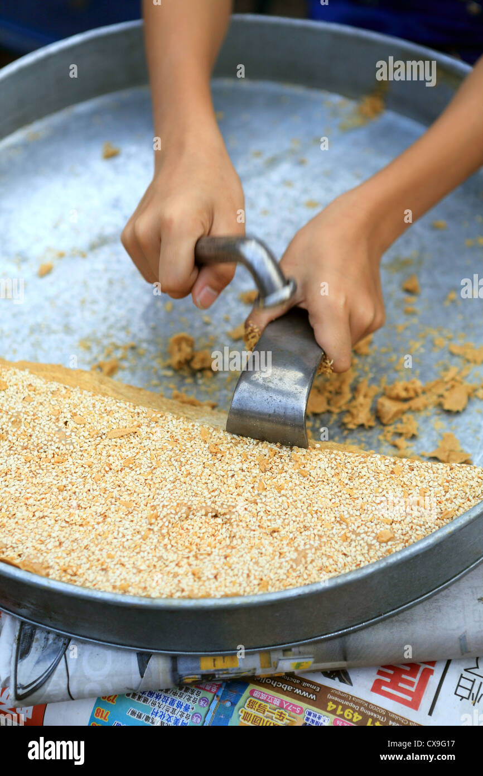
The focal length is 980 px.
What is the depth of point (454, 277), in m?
0.862
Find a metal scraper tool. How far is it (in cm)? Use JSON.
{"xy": [274, 350], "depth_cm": 71.5}
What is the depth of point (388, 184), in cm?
79.3
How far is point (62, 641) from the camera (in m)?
0.733
